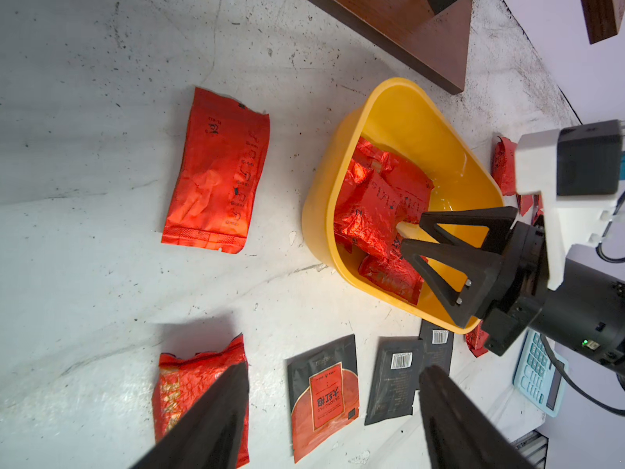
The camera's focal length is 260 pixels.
left/right + up/down from the gripper axis to the black sachet at column 325, row 396
Give it in inches. No need to be exact. Left: 0 inches / down: 6 inches
Would the gripper still be short of the black sachet at column 325, row 396 after advancing 9 inches in the direction it points? Yes or no? No
